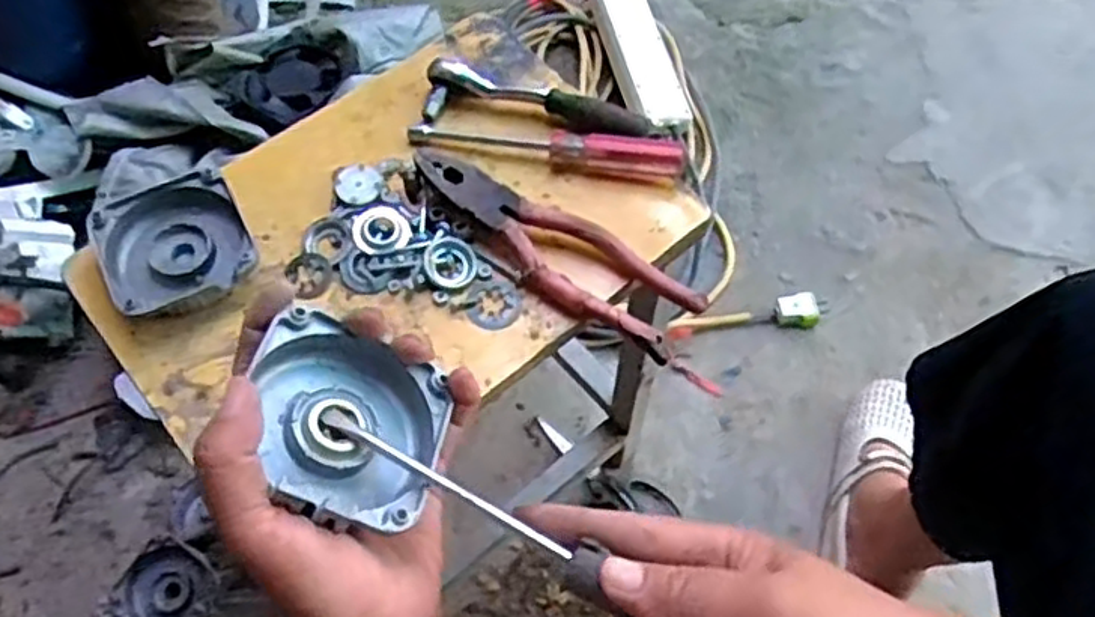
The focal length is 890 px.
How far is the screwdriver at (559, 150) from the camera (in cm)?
57.5
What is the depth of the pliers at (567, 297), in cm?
53.1
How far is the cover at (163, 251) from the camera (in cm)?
53.2
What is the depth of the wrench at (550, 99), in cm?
58.8
